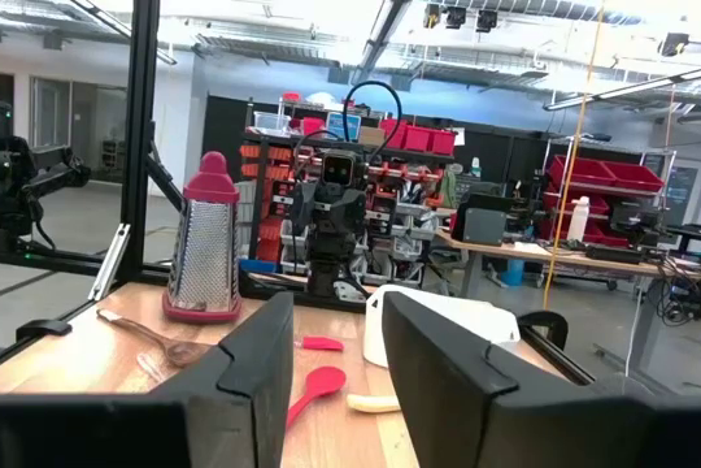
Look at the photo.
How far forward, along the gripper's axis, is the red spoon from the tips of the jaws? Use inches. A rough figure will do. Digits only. 13
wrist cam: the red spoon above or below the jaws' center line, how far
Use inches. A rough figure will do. down by 11
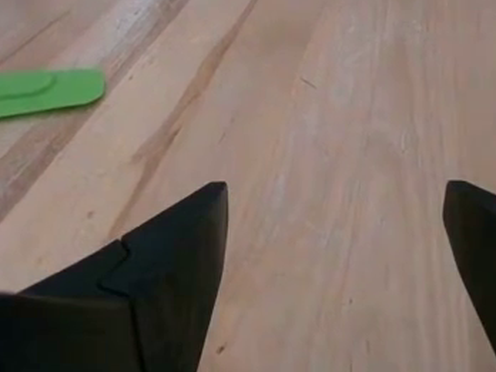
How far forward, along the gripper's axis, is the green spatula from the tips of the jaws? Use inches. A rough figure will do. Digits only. 5
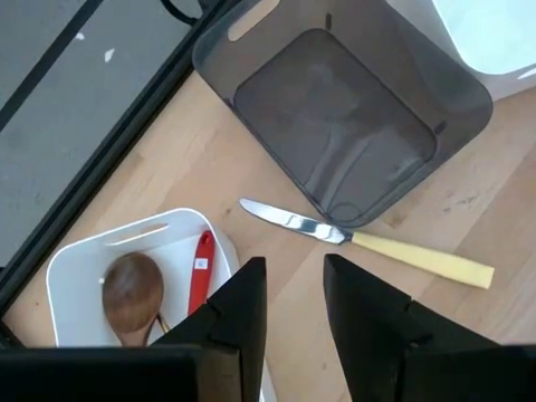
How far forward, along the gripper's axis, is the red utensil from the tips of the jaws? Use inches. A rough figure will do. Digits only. 6
